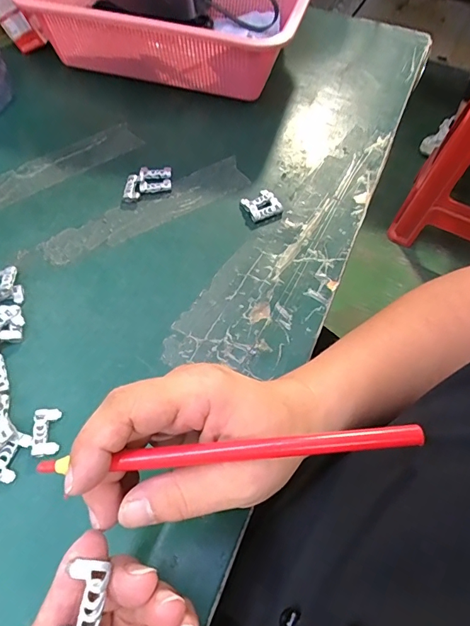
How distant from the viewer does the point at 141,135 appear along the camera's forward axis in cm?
44.4

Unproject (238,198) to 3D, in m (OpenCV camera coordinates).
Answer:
(0.003, -0.109, 0.400)

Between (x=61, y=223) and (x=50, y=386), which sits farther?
(x=61, y=223)

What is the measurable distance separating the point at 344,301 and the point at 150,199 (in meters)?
0.943

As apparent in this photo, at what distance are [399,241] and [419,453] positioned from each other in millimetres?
1318

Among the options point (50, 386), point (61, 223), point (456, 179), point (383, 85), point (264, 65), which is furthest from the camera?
point (456, 179)

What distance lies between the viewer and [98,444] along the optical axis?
167 millimetres

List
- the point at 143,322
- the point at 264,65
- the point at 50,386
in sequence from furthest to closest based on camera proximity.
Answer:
the point at 264,65 → the point at 143,322 → the point at 50,386

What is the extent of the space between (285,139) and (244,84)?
7.4 cm

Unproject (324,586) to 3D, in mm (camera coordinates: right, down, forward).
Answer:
(40, 121, 188)

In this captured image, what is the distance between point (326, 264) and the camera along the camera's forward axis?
36.4cm

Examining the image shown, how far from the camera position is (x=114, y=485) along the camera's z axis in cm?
18.9

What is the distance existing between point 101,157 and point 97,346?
0.213 meters

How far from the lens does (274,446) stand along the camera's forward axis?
183 mm

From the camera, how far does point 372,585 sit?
0.550 ft

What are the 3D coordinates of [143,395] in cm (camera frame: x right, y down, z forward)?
(-3.7, 3.4, 17.4)

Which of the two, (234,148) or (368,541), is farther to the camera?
(234,148)

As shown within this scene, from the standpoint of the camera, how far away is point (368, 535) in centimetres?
18.3

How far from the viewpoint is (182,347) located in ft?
1.044

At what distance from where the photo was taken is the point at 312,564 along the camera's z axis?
204 millimetres

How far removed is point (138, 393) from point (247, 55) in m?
0.372

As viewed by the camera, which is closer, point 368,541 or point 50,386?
point 368,541

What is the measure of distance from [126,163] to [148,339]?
20.0cm
